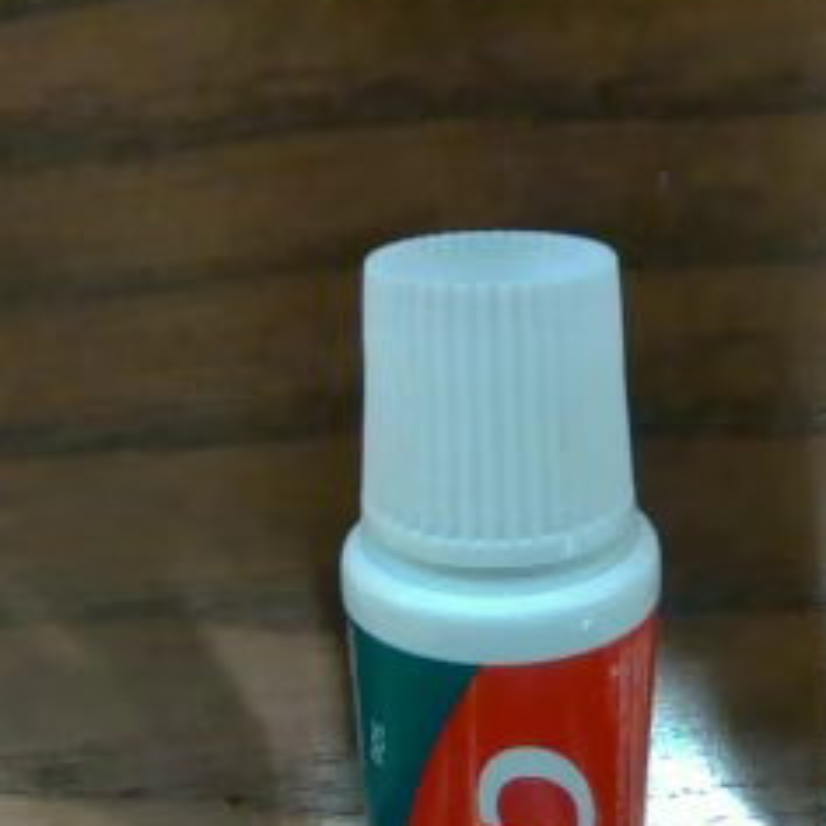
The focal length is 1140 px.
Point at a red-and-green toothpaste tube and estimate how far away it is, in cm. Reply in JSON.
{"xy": [505, 540], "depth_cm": 7.1}
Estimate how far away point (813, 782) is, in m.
0.102
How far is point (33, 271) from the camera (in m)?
0.084
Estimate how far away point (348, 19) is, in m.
0.078
